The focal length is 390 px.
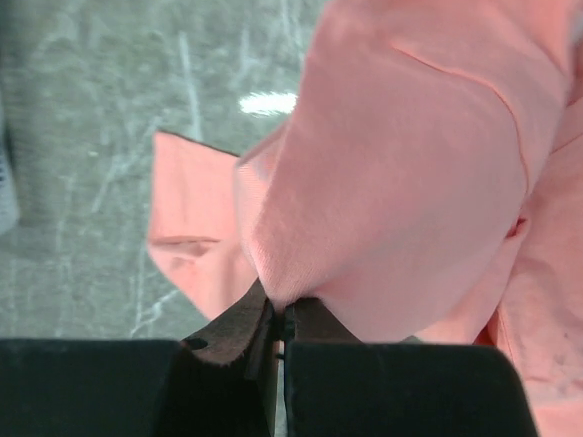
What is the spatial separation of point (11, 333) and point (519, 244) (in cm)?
72.1

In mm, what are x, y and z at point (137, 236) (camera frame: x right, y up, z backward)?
(-163, -19, -420)

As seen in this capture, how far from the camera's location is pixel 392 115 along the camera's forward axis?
0.516 feet

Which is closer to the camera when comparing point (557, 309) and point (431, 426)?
point (431, 426)

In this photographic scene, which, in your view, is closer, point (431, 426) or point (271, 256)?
point (431, 426)

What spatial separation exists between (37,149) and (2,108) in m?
0.068

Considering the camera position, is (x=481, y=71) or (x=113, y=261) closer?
(x=481, y=71)

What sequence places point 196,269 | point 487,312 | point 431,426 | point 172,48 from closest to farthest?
point 431,426 < point 487,312 < point 172,48 < point 196,269

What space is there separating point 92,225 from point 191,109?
8.06 inches

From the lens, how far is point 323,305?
101 mm

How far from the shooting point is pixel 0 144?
0.473 m

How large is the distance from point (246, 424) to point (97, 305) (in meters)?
0.493

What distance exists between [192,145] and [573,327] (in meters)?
0.309

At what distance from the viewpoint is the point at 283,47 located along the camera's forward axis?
29.1 centimetres

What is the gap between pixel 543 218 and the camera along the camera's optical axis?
0.656ft

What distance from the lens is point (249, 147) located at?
32.6 cm

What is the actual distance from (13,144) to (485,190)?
21.07 inches

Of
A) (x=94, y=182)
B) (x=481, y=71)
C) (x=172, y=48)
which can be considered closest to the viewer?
(x=481, y=71)

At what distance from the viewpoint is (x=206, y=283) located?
37.2cm

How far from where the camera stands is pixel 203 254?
1.213 ft

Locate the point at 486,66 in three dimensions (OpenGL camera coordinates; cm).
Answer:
(8.0, 6.2, -15.9)

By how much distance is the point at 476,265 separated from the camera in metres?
0.187

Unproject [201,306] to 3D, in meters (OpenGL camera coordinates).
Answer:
(-0.086, -0.084, -0.377)
